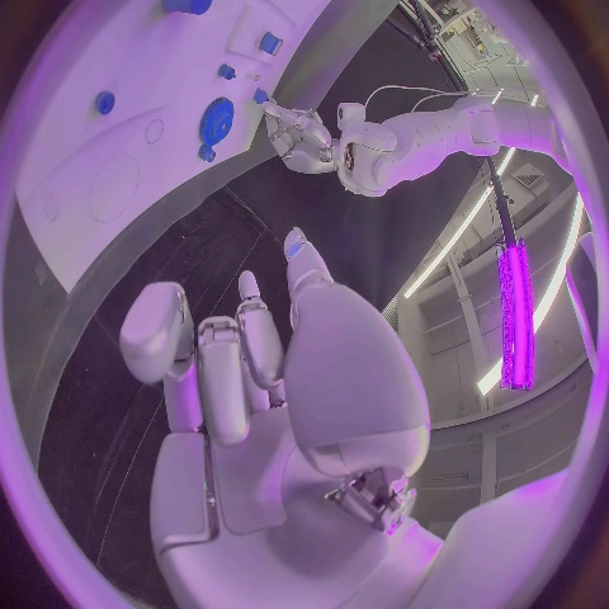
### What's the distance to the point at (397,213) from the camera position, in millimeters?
928

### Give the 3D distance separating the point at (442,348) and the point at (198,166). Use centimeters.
323.2

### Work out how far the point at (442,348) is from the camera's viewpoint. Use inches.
84.8

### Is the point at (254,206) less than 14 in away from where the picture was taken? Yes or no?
no

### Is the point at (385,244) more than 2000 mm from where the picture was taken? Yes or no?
no

